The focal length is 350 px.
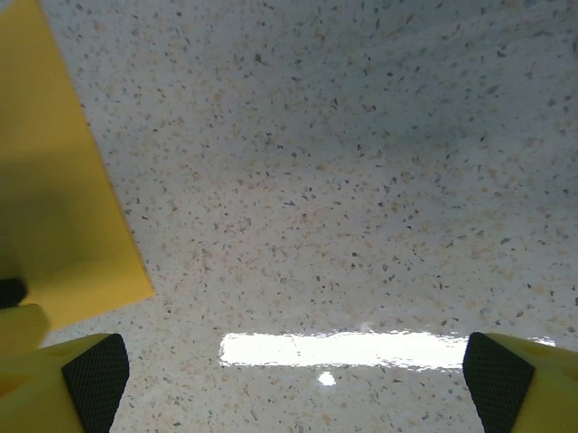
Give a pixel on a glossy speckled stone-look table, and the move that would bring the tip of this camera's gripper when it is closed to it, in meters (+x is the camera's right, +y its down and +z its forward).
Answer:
(361, 180), offset (0.030, -0.052, 0.062)

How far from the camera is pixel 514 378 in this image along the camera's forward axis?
0.073 meters

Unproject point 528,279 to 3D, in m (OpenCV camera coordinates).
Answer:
(0.095, 0.024, 0.139)

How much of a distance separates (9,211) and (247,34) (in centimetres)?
19.8

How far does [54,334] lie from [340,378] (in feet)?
0.636

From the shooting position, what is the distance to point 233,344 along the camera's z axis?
0.189 meters

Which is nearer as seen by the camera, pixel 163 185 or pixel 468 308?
pixel 468 308

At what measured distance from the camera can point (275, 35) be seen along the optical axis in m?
0.158

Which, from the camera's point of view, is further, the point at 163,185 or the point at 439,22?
the point at 163,185

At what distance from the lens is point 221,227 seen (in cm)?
18.1

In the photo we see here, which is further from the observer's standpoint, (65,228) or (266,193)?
(65,228)

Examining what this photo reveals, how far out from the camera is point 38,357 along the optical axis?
0.075 m

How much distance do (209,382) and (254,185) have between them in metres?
0.115

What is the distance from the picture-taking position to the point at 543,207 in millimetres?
134

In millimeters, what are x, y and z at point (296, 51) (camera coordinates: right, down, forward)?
(3, -75, 156)

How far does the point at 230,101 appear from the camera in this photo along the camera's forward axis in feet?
0.556

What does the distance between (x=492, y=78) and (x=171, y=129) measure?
0.484 feet

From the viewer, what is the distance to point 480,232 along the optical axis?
142 mm
